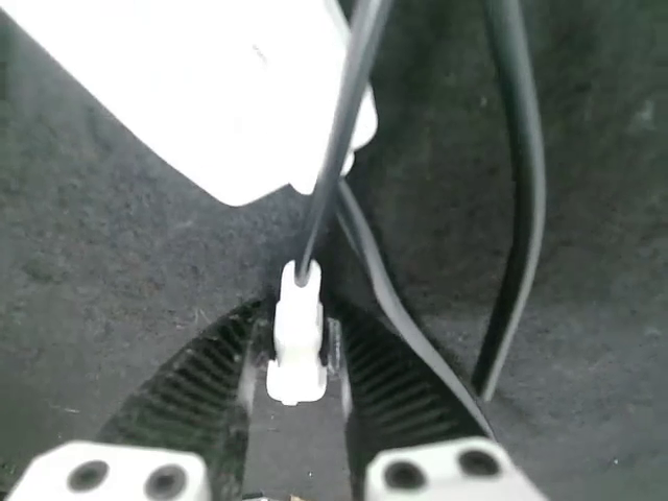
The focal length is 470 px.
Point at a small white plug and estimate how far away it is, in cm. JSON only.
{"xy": [297, 334], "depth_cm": 11.3}
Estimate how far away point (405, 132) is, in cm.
8.4
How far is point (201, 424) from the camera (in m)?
0.09
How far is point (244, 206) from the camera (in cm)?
9.8
